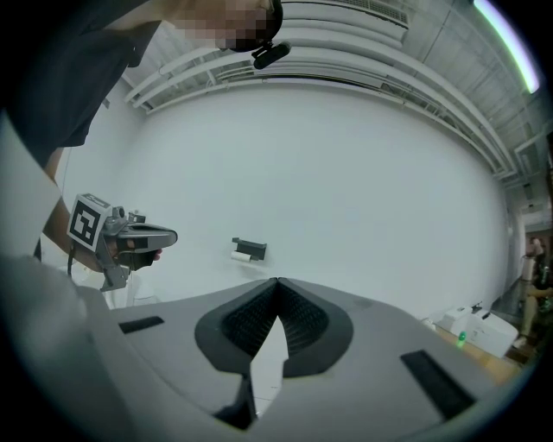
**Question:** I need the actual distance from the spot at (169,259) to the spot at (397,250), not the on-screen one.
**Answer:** 62.8 inches

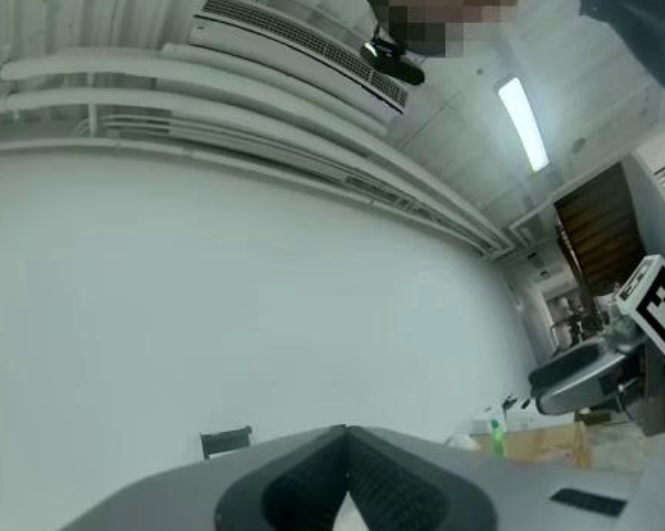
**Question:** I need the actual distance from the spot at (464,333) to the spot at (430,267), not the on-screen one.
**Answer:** 29.6 inches

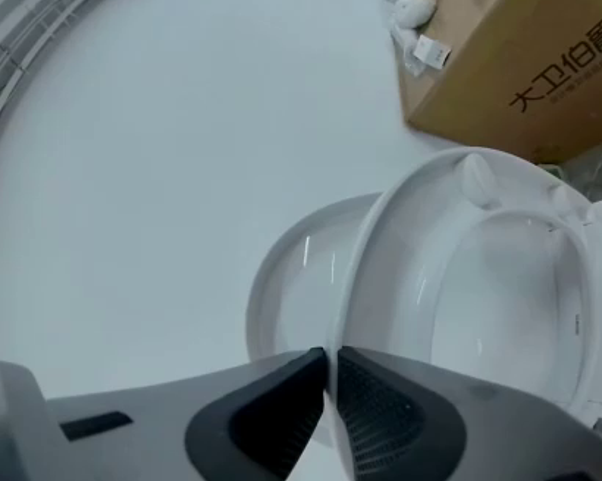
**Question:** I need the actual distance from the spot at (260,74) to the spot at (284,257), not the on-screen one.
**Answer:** 26.4 inches

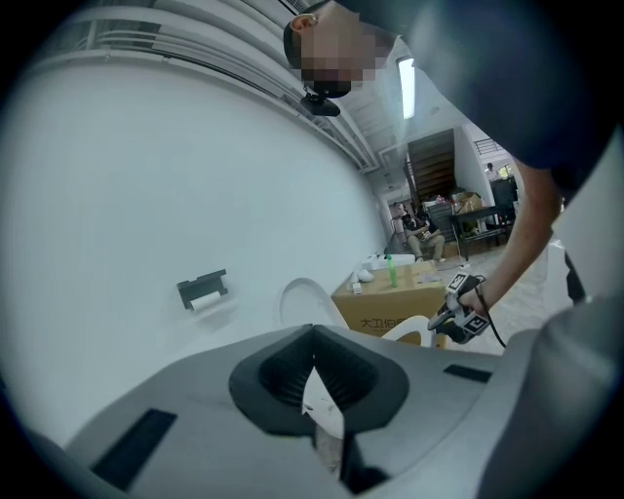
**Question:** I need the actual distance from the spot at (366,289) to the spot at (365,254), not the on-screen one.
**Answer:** 42.7 inches

